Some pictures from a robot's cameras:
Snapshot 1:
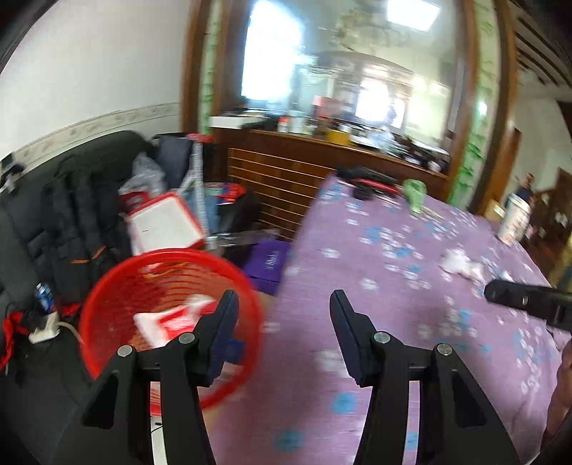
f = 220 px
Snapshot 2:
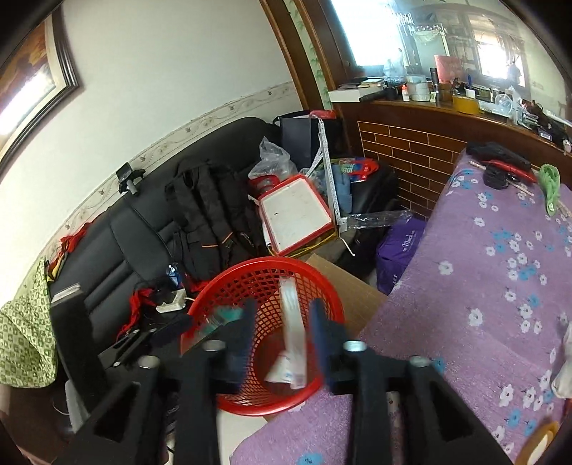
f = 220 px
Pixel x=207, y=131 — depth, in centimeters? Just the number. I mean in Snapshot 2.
109.6
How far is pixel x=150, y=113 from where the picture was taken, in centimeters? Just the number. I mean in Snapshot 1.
105.2
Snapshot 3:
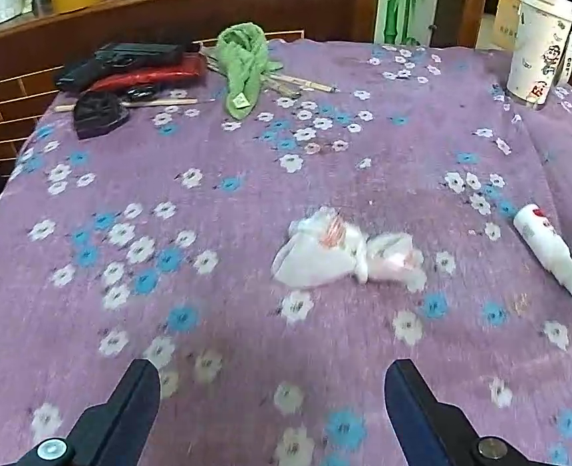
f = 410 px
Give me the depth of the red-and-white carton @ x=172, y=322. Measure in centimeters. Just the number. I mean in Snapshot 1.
25.5
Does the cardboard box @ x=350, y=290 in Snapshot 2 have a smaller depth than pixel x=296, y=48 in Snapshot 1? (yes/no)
yes
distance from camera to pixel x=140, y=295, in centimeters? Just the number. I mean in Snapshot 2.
84.2
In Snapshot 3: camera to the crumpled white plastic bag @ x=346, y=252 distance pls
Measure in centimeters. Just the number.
28.0
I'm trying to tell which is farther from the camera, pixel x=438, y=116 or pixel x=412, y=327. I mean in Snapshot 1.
pixel x=438, y=116
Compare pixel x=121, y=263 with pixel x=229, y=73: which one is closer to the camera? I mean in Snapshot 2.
pixel x=121, y=263
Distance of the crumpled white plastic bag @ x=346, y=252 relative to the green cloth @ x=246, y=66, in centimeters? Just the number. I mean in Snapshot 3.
30.2
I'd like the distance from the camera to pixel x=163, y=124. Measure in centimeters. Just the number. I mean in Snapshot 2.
93.8
